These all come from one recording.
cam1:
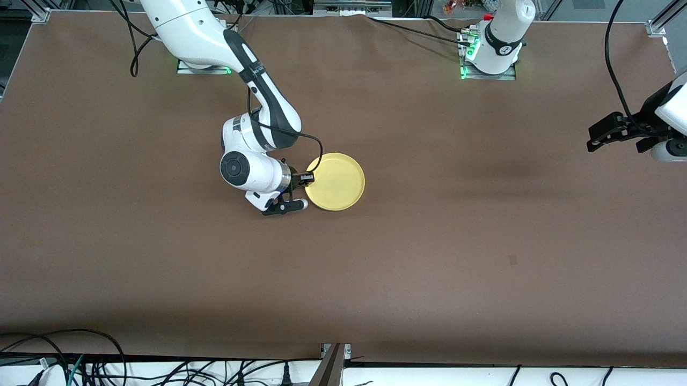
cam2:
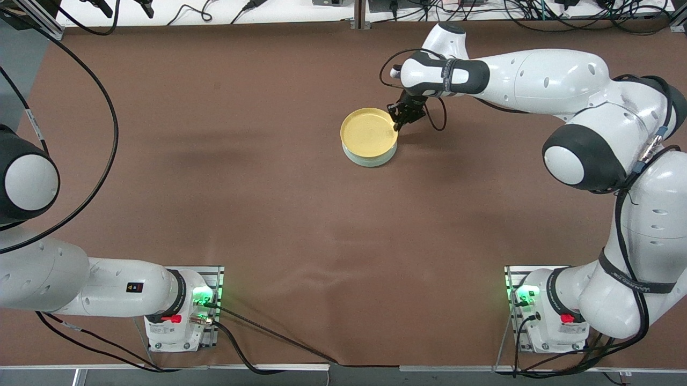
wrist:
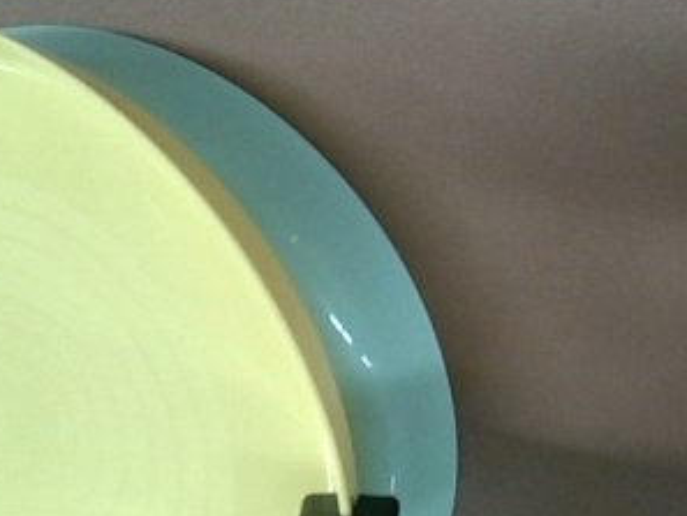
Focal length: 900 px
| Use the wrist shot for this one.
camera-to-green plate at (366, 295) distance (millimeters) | 176 |
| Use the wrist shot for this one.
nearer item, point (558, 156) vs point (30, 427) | point (558, 156) |
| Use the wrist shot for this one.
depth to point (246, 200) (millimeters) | 169 |
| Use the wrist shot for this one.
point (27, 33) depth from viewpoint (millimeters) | 193 |
